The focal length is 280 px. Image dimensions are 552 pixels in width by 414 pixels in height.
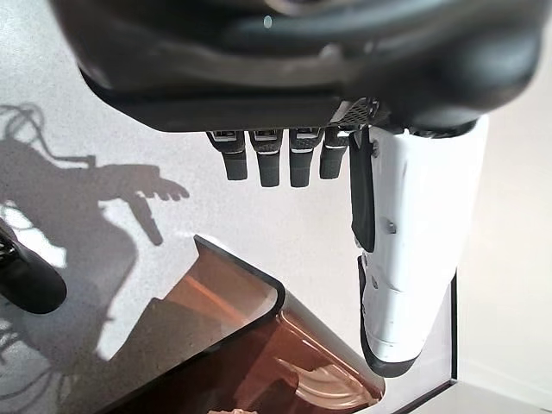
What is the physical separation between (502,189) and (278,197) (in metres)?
0.89

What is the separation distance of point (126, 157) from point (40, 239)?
0.524 ft

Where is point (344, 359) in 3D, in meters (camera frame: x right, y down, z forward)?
(0.070, 0.189, 0.338)

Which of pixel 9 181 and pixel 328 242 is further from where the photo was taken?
pixel 328 242

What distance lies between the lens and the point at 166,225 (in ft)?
1.55

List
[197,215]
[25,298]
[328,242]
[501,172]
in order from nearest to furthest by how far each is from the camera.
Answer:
[25,298]
[197,215]
[328,242]
[501,172]

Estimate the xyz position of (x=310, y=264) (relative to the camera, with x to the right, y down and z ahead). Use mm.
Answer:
(59, 150, 685)

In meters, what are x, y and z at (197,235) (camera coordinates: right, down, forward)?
(-0.161, 0.058, 0.496)

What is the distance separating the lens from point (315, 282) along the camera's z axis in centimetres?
68.9

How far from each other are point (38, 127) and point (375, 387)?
579 mm

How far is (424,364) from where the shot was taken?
39.02 inches

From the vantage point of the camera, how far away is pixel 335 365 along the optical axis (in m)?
0.34

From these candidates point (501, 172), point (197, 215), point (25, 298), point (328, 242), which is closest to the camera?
point (25, 298)

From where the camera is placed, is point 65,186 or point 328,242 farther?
point 328,242

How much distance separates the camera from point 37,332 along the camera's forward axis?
1.181 ft

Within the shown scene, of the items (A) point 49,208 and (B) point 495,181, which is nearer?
(A) point 49,208

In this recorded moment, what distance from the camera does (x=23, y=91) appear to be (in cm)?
37.1

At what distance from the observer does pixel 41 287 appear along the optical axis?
35.2cm

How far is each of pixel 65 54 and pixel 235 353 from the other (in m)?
0.48

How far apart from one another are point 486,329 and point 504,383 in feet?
0.59

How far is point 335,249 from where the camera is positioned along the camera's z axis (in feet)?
2.45

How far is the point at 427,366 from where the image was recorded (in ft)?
3.29

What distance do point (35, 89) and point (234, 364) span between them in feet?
1.48
